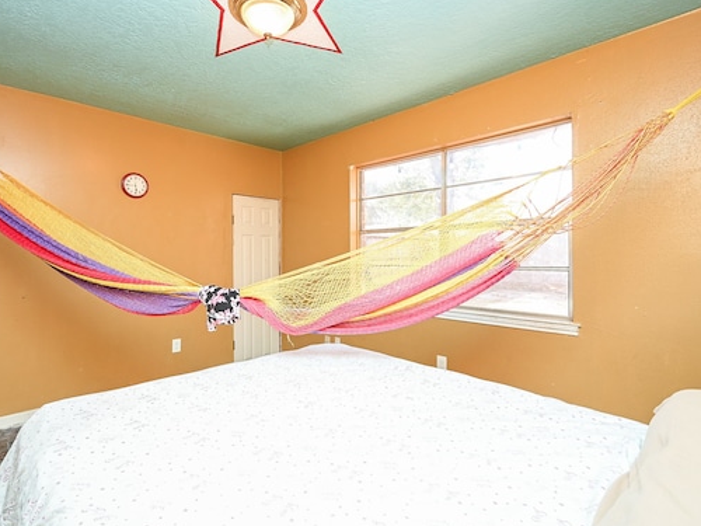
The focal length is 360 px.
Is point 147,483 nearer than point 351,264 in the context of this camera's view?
Yes

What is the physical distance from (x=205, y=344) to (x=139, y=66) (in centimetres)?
213

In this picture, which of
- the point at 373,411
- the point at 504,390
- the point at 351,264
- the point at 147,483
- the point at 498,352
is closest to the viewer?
the point at 147,483

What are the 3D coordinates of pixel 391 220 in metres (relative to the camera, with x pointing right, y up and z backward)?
(0.31, 0.34, -2.89)

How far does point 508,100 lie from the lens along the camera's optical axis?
2.23 metres

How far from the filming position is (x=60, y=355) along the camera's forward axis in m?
2.30

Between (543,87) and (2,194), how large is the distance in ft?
9.87

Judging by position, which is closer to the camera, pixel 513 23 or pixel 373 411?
pixel 373 411

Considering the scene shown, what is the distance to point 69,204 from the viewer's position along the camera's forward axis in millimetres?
2323

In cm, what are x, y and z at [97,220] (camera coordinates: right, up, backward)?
(-184, 31, -245)

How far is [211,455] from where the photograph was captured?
3.03ft

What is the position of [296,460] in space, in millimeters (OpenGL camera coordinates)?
(-144, -505, -917)

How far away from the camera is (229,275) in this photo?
319cm

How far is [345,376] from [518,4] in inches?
69.2

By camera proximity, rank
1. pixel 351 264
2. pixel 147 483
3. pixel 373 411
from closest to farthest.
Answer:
pixel 147 483 → pixel 373 411 → pixel 351 264

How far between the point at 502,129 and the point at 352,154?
3.89ft

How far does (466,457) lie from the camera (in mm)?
972

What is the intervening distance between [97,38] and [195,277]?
1813 mm

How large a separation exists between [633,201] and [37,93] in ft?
11.6

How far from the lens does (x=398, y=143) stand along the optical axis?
274 centimetres

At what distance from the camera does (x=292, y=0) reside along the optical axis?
1217mm

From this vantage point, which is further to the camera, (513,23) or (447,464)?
(513,23)

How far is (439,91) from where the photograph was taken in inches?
94.8
